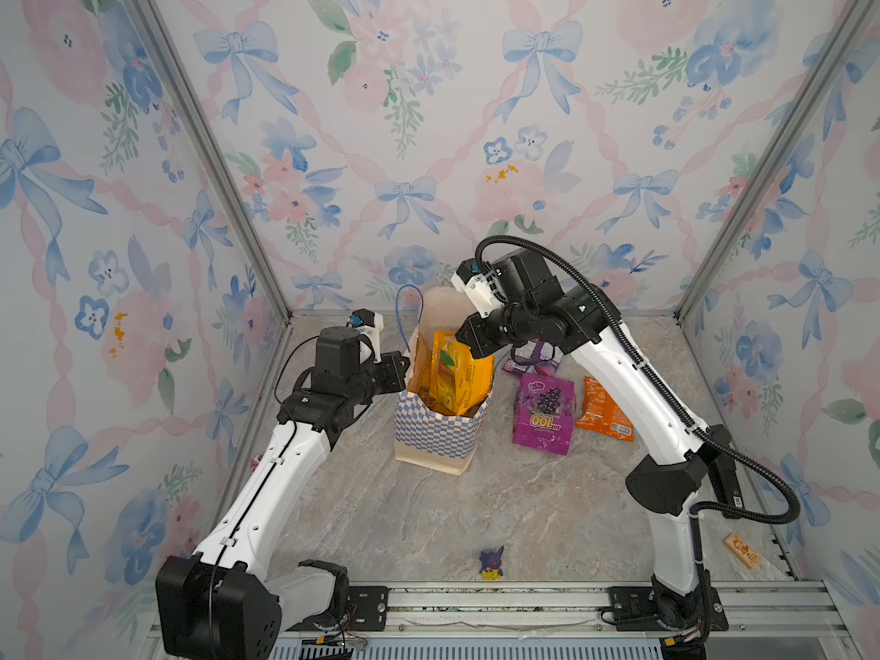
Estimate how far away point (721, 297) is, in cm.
110.7
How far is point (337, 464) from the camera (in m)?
0.934
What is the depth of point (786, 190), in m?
0.889
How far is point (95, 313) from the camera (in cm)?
60.2
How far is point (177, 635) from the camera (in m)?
0.408
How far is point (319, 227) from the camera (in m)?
1.054
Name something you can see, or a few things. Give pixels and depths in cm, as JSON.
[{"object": "aluminium base rail", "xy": [430, 625], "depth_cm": 74.1}, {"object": "purple toy figure", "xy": [491, 562], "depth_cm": 75.8}]
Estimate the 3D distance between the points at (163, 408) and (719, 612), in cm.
106.7
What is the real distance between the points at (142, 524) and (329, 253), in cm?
71.5
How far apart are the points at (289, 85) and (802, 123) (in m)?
1.016
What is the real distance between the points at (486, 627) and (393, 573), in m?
0.194
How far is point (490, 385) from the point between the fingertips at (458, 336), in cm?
10.4
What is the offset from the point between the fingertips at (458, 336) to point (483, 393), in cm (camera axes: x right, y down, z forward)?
4.5, 10.1, 0.1
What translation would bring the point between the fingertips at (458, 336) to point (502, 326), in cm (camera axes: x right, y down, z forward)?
6.5, -0.8, -12.3
